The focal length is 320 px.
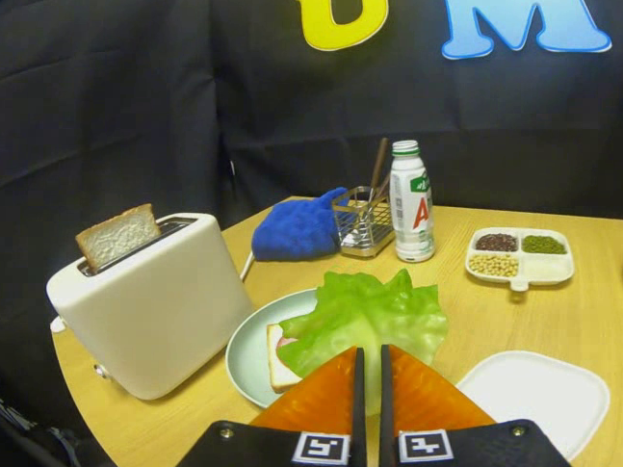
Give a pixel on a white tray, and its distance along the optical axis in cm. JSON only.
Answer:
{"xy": [535, 392], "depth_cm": 19.3}

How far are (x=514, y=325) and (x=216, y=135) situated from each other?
46.08 inches

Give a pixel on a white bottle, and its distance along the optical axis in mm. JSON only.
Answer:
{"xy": [411, 204], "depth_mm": 445}

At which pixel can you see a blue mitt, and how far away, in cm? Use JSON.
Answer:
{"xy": [298, 228], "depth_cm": 57.0}

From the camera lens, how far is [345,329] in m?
0.164

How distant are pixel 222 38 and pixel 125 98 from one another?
1.421ft

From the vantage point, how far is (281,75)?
0.842 m

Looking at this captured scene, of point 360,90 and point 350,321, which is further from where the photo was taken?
point 360,90

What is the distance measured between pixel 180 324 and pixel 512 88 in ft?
2.343

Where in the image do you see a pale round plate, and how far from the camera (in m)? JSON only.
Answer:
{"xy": [246, 349], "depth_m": 0.337}

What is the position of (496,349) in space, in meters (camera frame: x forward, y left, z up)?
(0.269, -0.186, -0.143)

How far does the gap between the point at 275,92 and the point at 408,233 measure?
699mm

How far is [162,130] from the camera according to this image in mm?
973

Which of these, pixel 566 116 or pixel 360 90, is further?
pixel 360 90

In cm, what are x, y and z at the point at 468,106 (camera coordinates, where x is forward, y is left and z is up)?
(55.3, -31.7, 31.1)

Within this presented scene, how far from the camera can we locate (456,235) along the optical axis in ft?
1.761

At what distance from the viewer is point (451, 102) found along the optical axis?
573mm

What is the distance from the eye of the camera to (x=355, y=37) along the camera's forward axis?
64.8 centimetres

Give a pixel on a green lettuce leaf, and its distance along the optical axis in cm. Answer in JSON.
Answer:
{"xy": [367, 312], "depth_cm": 17.1}

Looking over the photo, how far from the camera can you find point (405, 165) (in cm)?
43.2

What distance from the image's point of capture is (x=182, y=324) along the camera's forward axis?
317 millimetres

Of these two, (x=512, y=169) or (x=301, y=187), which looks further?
(x=301, y=187)

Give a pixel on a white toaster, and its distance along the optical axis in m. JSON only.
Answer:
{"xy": [155, 310], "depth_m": 0.290}
